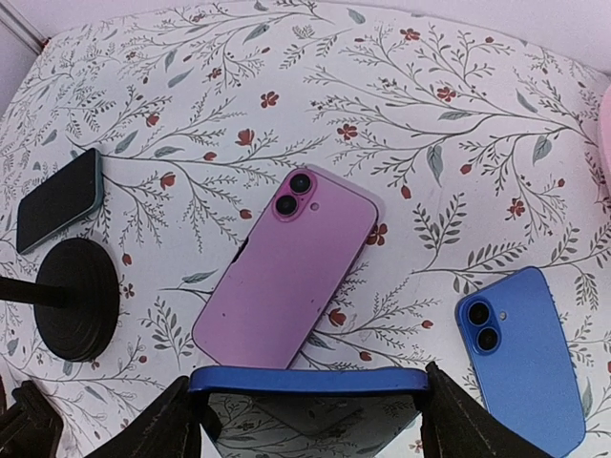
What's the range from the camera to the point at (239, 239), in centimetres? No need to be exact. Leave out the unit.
23
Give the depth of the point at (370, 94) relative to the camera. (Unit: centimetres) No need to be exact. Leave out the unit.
24
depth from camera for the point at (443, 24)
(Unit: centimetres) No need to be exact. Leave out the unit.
25
